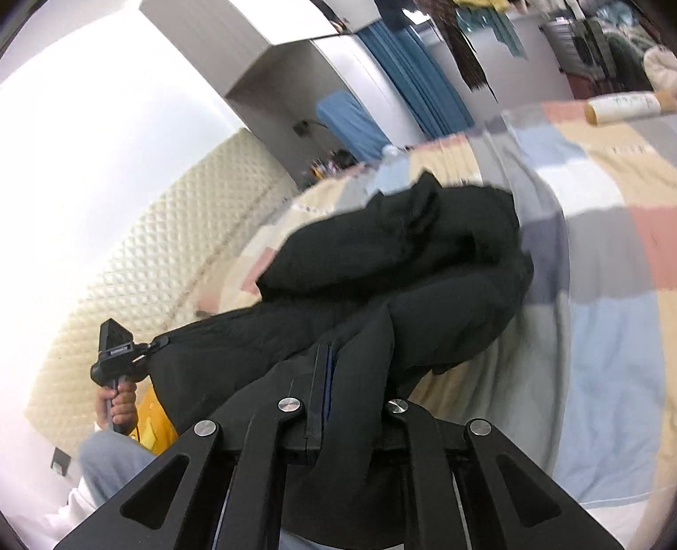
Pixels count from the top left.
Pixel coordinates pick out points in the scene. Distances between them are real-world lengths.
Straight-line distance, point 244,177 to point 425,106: 1.497 meters.
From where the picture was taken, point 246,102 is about 1.245 meters away.
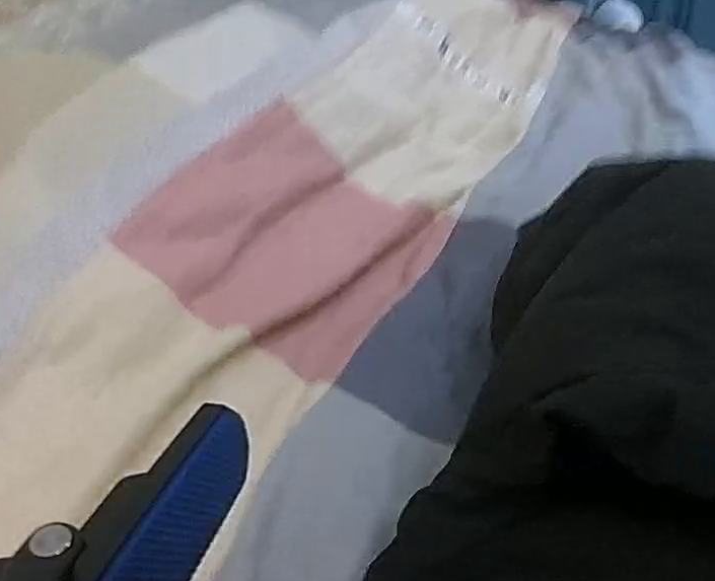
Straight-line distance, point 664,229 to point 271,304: 0.228 meters.
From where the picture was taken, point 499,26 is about 0.661 meters away.
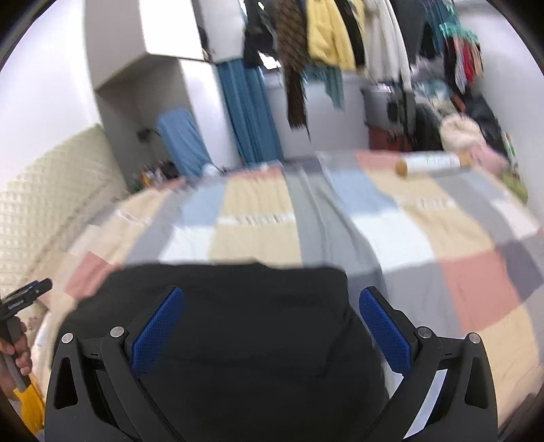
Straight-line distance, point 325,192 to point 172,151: 0.790 meters.
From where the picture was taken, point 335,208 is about 0.518 meters away.
